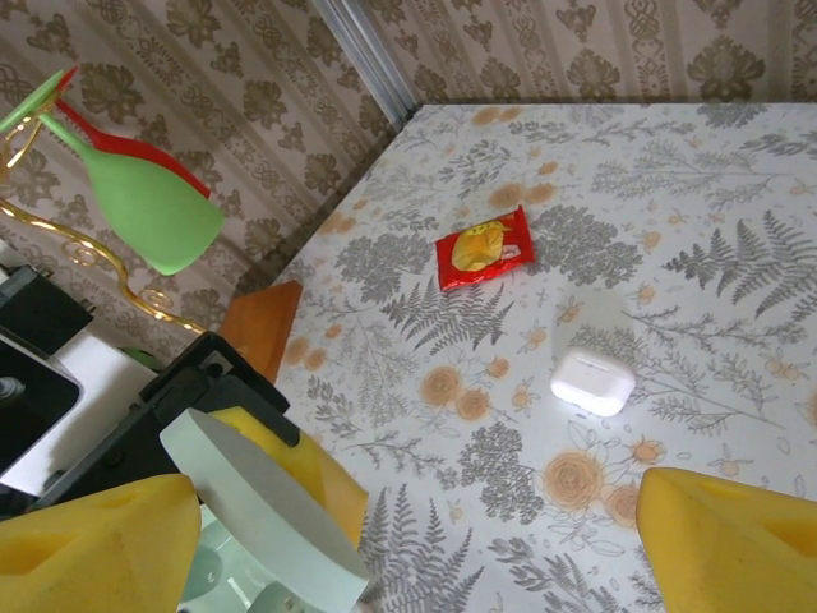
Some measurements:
The red snack packet on the left side of the tool? Reply YES or NO.
=> NO
